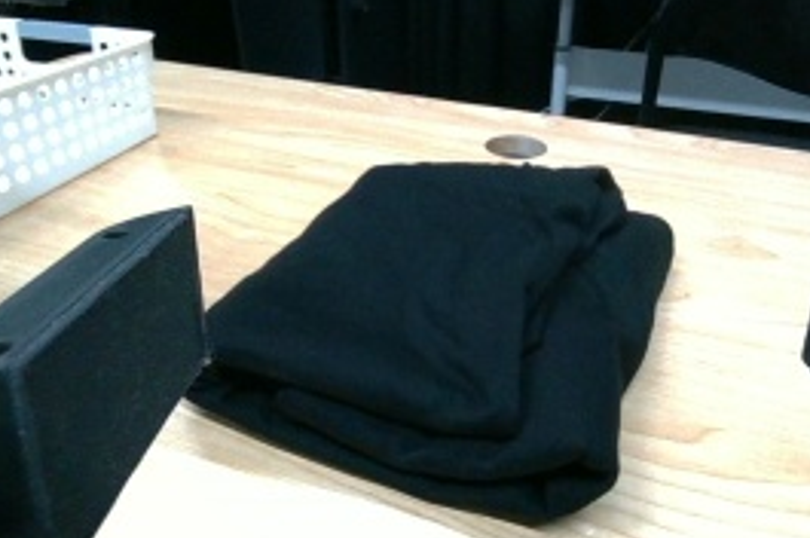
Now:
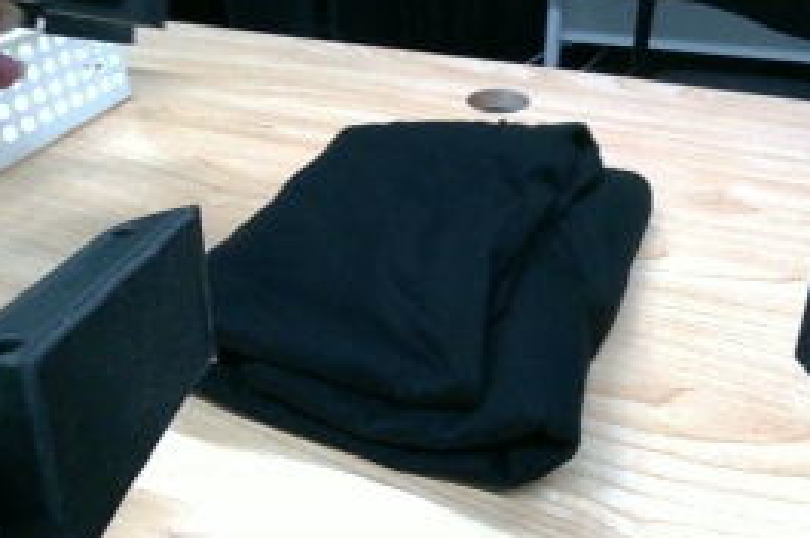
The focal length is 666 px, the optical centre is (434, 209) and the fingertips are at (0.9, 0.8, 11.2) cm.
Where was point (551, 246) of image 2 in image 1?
[579, 284]
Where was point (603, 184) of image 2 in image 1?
[626, 227]
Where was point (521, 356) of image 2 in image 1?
[556, 387]
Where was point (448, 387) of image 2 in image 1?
[483, 416]
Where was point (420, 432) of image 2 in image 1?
[455, 462]
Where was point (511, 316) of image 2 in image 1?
[544, 350]
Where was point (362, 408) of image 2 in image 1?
[396, 437]
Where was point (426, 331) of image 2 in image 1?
[459, 361]
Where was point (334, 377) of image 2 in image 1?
[368, 405]
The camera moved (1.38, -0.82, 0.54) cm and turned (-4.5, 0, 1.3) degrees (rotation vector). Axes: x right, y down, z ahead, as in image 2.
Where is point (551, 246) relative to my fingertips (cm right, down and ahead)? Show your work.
Match in image 1: (579, 284)
Lens distortion: small
Corrected for the turn = (579, 284) rotated by (4.5, 0, -1.3) degrees = (579, 228)
Parallax in x = 579 - 551 = 28 px
Pixels from centre = 579 - 434 = 145 px
Depth = (focal length · move right - pixels from centre · move ahead) / parallax = (666 · 1.38 - 145 · 0.54) / 28 = (919.08 - 78.3) / 28 = 840.78 / 28 = 30.0 cm
Right of the camera = (x - centre x) · depth / focal length = (551 - 434) · 30.0 / 666 = 5.3 cm
Down from the camera = (y - centre y) · depth / focal length = (246 - 209) · 30.0 / 666 = 1.7 cm
From the fingertips = (right, down, depth) - fingertips = (5.3, 1.7, 30.0) - (0.9, 0.8, 11.2) = (4.4, 0.9, 18.8) cm
Is that point where the fingertips would close? no
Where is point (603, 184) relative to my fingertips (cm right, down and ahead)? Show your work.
Match in image 1: (626, 227)
Lens distortion: small
Corrected for the turn = (626, 227) rotated by (4.5, 0, -1.3) degrees = (626, 170)
Parallax in x = 626 - 603 = 23 px
Pixels from centre = 626 - 434 = 192 px
Depth = (focal length · move right - pixels from centre · move ahead) / parallax = (666 · 1.38 - 192 · 0.54) / 23 = (919.08 - 103.68) / 23 = 815.4 / 23 = 35.5 cm
Right of the camera = (x - centre x) · depth / focal length = (603 - 434) · 35.5 / 666 = 9.0 cm
Down from the camera = (y - centre y) · depth / focal length = (184 - 209) · 35.5 / 666 = -1.3 cm
From the fingertips = (right, down, depth) - fingertips = (9.0, -1.3, 35.5) - (0.9, 0.8, 11.2) = (8.1, -2.1, 24.3) cm
Is that point where the fingertips would close? no
